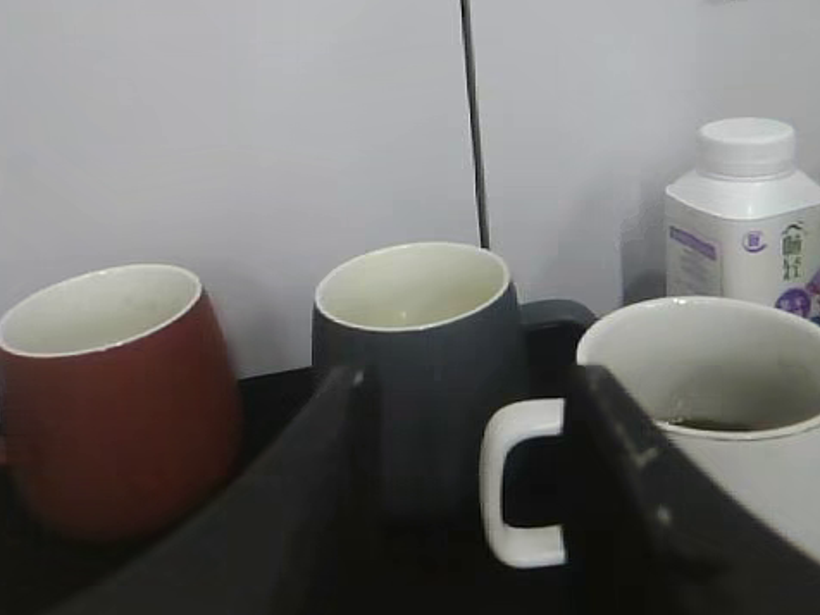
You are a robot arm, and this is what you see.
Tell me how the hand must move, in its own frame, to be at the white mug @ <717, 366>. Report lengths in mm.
In the gripper's frame, the offset from the fingertips to the white mug @ <717, 366> is 80 millimeters to the right, 67 millimeters down and 128 millimeters forward.

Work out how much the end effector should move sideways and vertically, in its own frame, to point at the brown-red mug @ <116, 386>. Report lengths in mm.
Shift 126 millimeters to the left and 101 millimeters down.

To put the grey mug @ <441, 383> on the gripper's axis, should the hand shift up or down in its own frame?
To aim directly at the grey mug @ <441, 383>, the end effector must shift, in its own frame, down.

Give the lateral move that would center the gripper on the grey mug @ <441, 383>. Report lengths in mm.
About 6 millimeters to the left, I think.

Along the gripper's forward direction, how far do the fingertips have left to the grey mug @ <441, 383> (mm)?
The grey mug @ <441, 383>: 160 millimeters.

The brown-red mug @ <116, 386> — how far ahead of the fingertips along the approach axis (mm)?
I'd say 168 millimeters.

